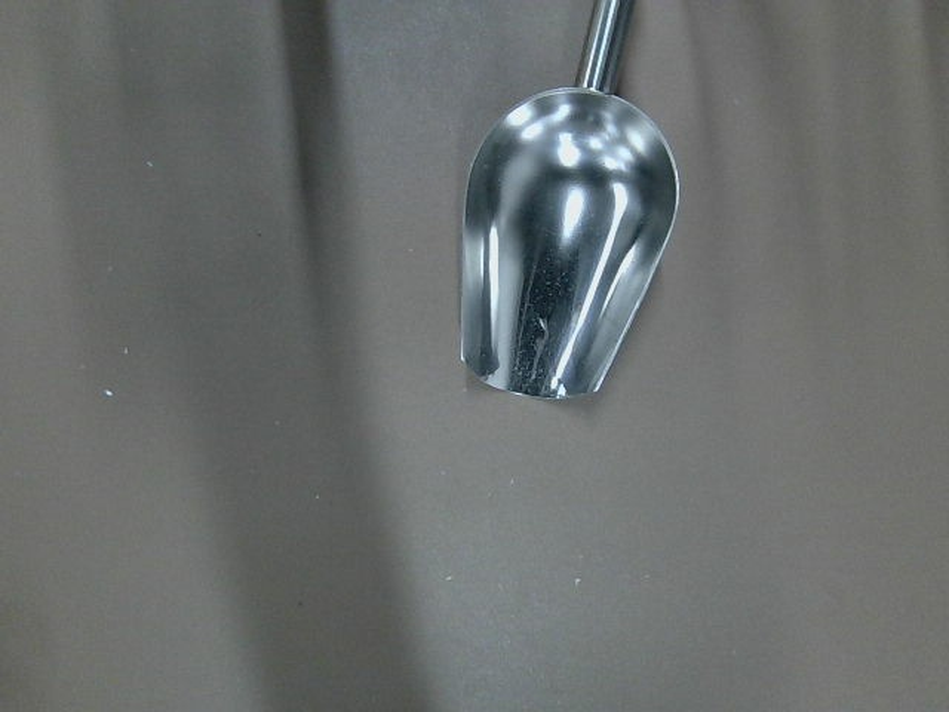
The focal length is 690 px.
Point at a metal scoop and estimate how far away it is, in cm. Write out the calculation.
Location: (564, 282)
Edge pixels: (468, 186), (677, 209)
Span in the image = sqrt((677 - 468)^2 + (209 - 186)^2) = 210 px
Physical span ≈ 9.9 cm
Distance = focal length * physical span / span in the image = 690 * 9.9 / 210 = 32.5 cm
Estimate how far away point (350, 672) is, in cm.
36.3
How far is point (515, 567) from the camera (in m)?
0.36
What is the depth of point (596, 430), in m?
0.36
